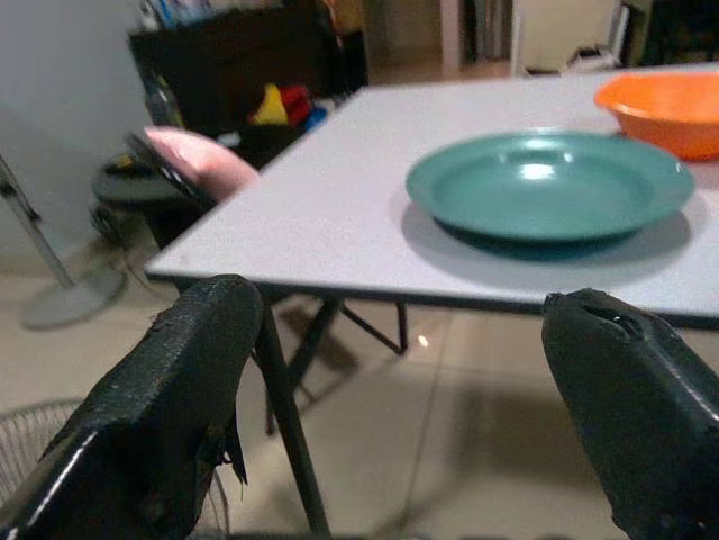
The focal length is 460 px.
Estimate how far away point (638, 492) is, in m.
0.070
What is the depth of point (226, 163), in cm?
87.3
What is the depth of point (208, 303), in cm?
8.1
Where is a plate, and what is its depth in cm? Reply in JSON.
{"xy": [549, 183], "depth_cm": 45.1}
